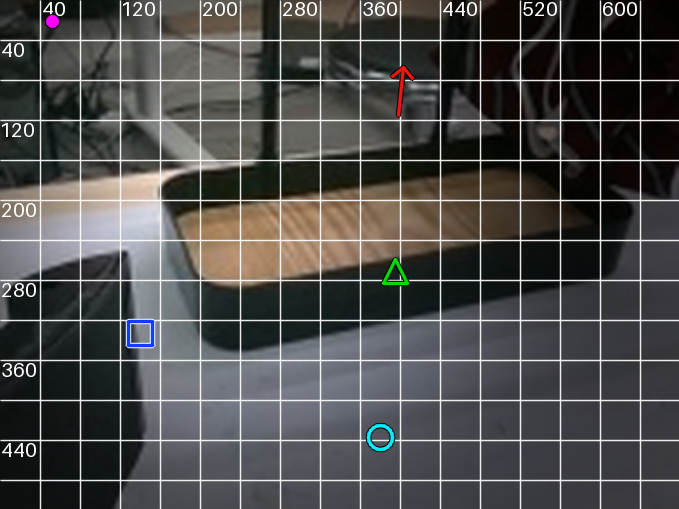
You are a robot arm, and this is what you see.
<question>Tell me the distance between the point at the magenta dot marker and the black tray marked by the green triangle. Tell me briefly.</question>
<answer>2721 mm or so.</answer>
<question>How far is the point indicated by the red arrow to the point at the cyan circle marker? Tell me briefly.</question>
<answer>Somewhere around 1026 mm.</answer>
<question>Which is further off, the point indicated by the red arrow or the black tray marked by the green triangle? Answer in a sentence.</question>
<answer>I'd go with the point indicated by the red arrow.</answer>
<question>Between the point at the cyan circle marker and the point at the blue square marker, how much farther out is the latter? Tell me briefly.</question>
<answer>by 46 mm</answer>
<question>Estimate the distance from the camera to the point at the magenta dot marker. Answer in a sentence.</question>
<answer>I'd say 2768 mm.</answer>
